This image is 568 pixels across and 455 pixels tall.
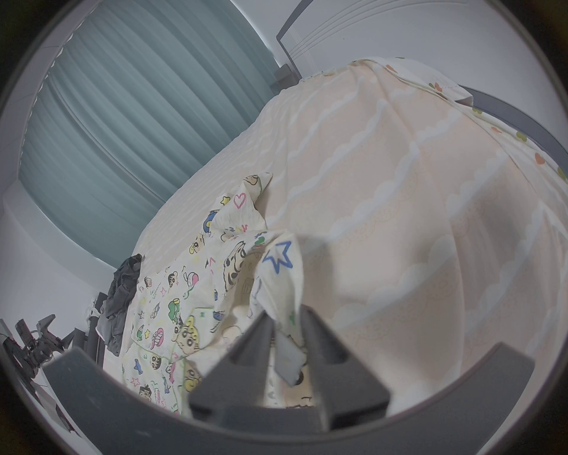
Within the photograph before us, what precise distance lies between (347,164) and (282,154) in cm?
15.1

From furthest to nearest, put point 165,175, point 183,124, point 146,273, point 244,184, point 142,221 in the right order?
point 142,221 > point 165,175 > point 183,124 > point 146,273 > point 244,184

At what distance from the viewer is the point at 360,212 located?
14.0 centimetres

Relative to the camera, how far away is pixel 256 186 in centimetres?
25.5

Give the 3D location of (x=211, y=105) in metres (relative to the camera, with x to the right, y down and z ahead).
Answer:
(-0.617, -1.028, 1.006)

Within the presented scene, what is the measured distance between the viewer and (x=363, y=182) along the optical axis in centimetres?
14.8

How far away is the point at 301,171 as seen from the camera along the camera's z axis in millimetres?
215

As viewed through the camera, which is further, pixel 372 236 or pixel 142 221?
pixel 142 221

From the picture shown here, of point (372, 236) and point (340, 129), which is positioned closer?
point (372, 236)

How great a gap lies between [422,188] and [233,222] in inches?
9.14

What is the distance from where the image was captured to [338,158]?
0.177 m

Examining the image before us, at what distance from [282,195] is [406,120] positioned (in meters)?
0.198

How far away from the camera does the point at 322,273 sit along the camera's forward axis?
136 mm

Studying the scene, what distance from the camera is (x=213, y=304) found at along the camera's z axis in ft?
0.595

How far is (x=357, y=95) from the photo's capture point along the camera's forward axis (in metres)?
0.176

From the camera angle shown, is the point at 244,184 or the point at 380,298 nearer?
the point at 380,298

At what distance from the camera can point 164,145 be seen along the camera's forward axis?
3.477 feet

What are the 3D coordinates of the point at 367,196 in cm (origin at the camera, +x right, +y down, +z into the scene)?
(8.3, -3.1, 14.1)

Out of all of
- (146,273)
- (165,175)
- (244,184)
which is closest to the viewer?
(244,184)

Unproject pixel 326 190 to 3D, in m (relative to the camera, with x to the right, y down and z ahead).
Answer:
(0.051, -0.043, 0.175)

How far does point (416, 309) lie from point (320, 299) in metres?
0.076

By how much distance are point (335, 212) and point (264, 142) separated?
0.338 meters

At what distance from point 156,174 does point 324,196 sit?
171.3cm
